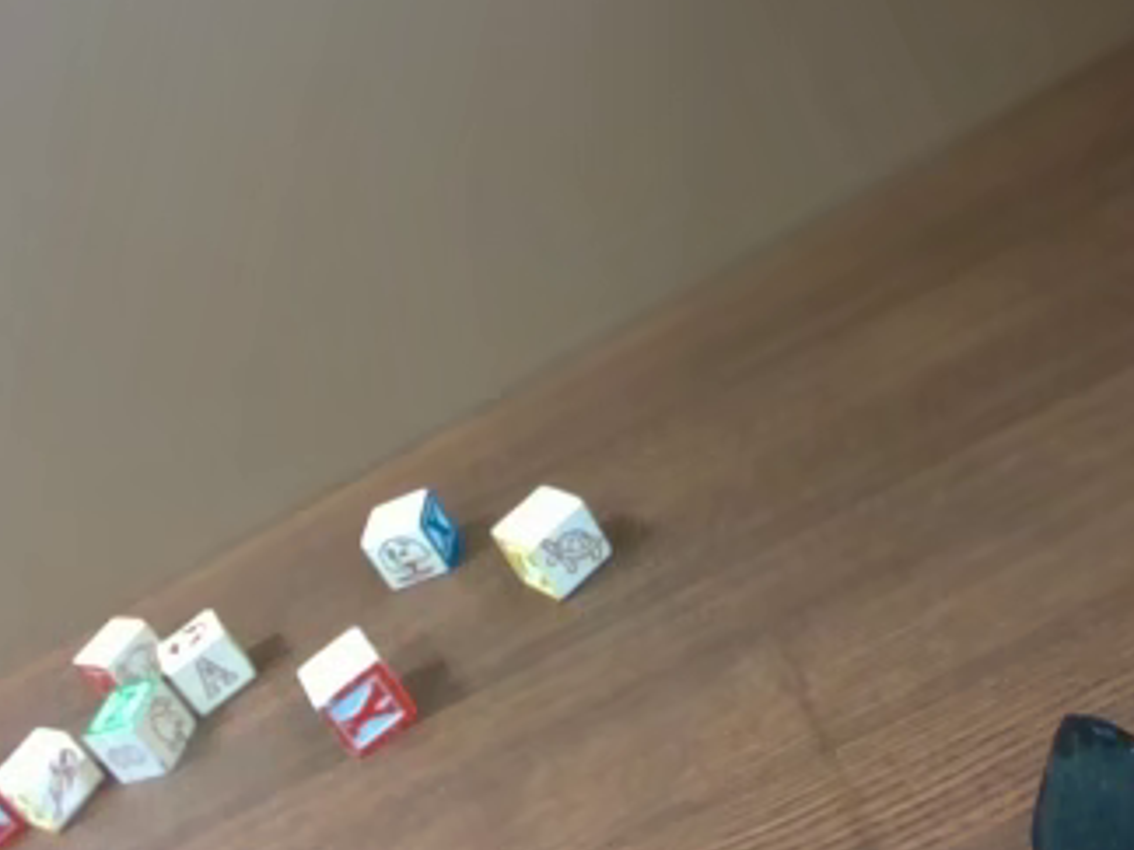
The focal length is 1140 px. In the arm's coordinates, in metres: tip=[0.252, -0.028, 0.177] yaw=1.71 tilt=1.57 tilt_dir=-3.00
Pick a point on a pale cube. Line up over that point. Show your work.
Pale cube: at (201, 655)
Going straight down, the gripper lands: below the picture
Offset right in the picture ≈ -0.241 m
Offset up in the picture ≈ 0.336 m
Picture right, in the arm's axes = (cos(yaw), sin(yaw)) = (cos(1.71), sin(1.71)) = (-0.139, 0.990)
Picture up, in the arm's axes = (-sin(yaw), cos(yaw)) = (-0.990, -0.139)
Move = offset right · picture right + offset up · picture up = -0.241 · (-0.139, 0.990) + 0.336 · (-0.990, -0.139) = (-0.299, -0.285) m
Target = tip + move = (0.252, -0.028) + (-0.299, -0.285) = (-0.047, -0.313) m
Distance to move = √((-0.299)² + (-0.285)²) = 0.413 m
Lined up already (within 0.02 m)? 0.413 ≥ 0.02, so no
